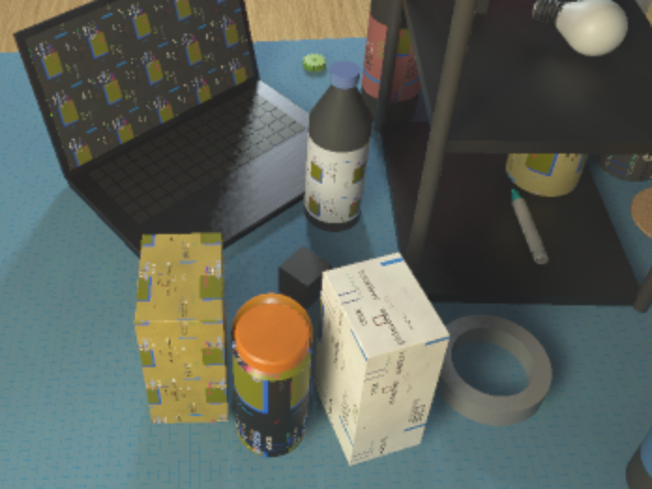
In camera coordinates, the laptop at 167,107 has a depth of 99 cm.
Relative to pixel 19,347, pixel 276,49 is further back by 37 cm.
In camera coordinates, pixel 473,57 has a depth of 77 cm.
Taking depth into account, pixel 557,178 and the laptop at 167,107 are 48 cm apart.
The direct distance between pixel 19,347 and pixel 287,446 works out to 29 cm.
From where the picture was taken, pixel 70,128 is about 90 cm away.
